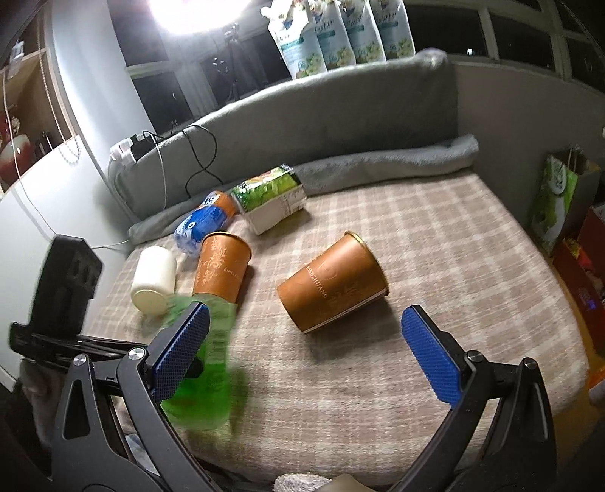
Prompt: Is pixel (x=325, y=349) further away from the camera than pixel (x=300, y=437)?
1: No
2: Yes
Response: 2

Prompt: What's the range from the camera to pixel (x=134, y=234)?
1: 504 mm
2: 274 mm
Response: 1

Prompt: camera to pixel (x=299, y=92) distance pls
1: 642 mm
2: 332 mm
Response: 2

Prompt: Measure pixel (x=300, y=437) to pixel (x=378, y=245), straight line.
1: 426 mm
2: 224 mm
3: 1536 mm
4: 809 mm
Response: 2

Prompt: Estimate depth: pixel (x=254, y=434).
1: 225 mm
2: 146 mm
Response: 2

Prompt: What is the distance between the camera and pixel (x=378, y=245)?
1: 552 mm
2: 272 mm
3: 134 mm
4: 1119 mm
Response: 2

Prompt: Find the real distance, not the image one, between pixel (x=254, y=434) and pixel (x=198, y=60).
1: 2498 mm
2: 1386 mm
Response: 2

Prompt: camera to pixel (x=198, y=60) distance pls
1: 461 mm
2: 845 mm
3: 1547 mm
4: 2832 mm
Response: 2

